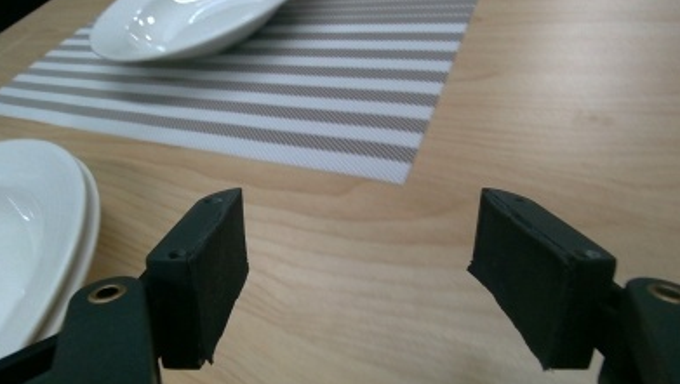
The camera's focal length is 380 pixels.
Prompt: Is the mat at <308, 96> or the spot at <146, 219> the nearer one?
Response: The spot at <146, 219>

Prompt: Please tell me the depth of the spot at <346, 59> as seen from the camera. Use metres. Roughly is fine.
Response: 0.27 m

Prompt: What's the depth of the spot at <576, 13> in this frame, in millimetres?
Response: 246 mm

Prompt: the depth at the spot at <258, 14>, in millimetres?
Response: 279 mm

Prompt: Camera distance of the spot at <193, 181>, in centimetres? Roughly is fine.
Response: 23 cm

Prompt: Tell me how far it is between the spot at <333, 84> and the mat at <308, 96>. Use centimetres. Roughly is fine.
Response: 2 cm

